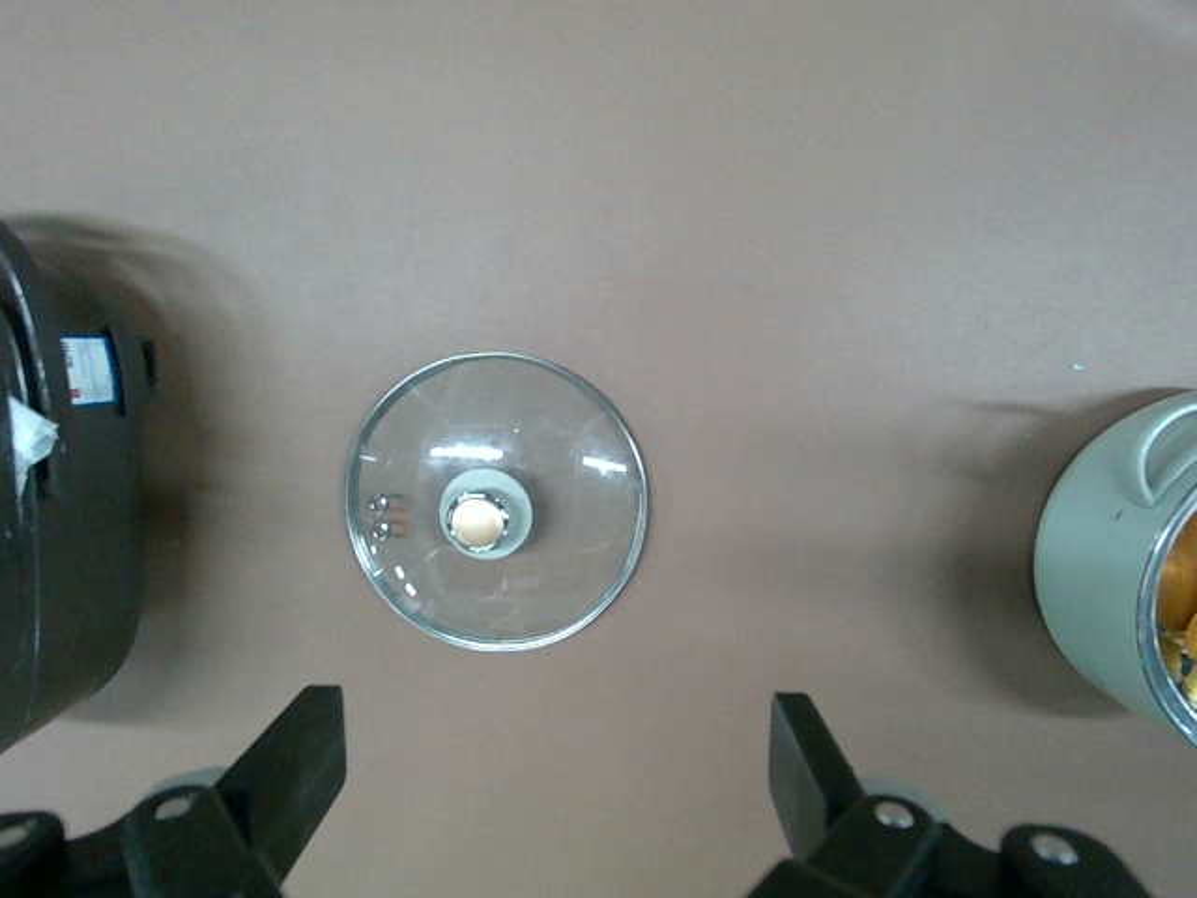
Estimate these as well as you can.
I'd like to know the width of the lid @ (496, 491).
About 0.239 meters
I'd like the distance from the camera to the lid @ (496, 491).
About 0.530 meters
